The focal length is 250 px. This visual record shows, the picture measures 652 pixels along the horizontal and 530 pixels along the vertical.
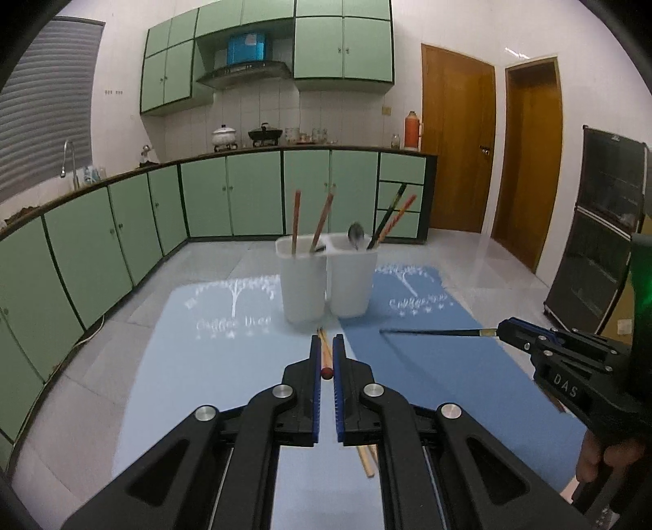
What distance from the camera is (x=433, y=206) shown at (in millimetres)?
2383

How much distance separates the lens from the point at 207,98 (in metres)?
1.736

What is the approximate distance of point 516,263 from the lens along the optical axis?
1.820m

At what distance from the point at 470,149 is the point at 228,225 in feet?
8.225

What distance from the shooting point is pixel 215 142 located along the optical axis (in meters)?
1.814

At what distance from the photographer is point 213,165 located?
1738 millimetres

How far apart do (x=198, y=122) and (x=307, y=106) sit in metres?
1.143

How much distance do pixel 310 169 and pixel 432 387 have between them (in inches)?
69.94

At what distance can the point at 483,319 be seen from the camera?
1.176m

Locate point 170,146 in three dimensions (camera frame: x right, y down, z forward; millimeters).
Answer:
(-1718, -1434, 2081)

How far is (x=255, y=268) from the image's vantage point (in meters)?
1.641

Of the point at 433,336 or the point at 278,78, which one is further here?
the point at 278,78

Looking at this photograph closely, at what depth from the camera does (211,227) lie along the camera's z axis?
2.015 metres

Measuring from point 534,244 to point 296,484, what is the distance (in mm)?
2597

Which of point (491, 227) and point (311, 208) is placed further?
point (491, 227)

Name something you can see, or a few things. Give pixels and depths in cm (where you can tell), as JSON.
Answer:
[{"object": "thin black chopstick", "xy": [432, 332]}, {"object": "pale blue mat", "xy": [212, 367], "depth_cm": 30.4}]

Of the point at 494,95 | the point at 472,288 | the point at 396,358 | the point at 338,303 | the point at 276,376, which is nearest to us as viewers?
the point at 276,376

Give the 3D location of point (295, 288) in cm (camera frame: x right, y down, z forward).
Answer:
(-4.4, 1.6, 36.1)
